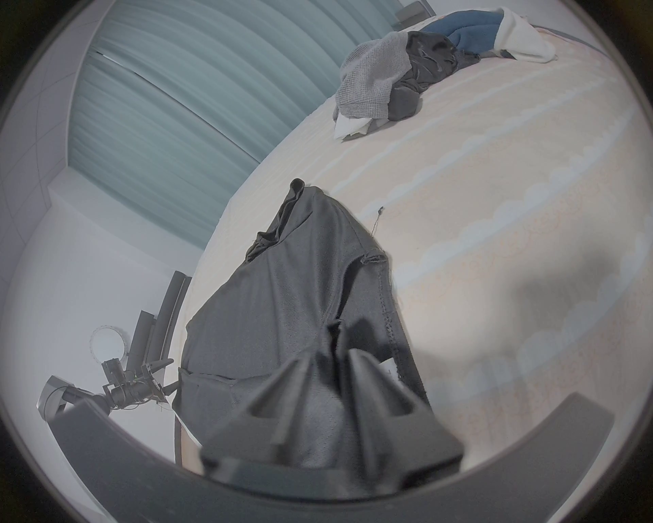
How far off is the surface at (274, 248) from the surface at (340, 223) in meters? 0.127 m.
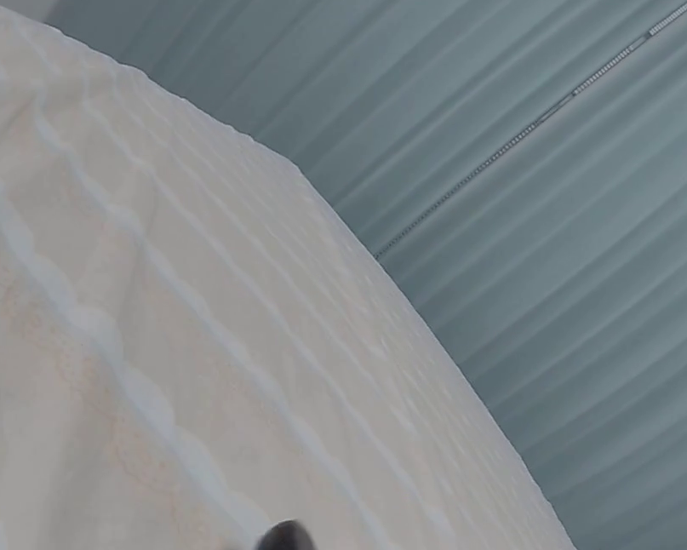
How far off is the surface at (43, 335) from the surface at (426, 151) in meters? 1.342 m.
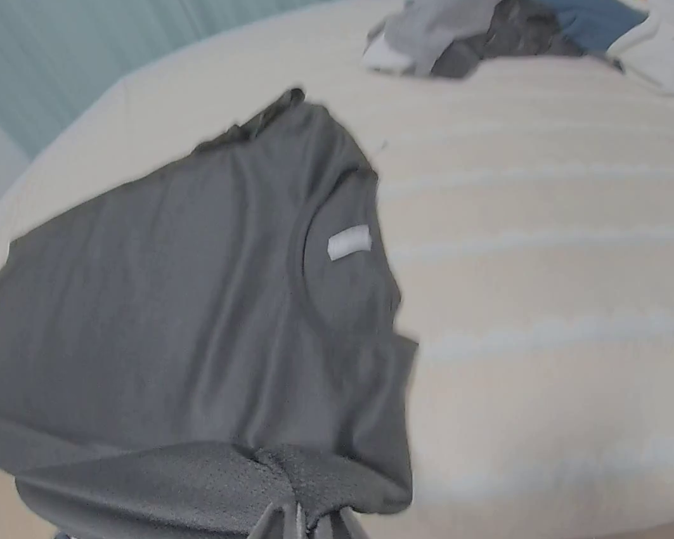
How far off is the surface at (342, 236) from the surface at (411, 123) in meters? 0.182 m.
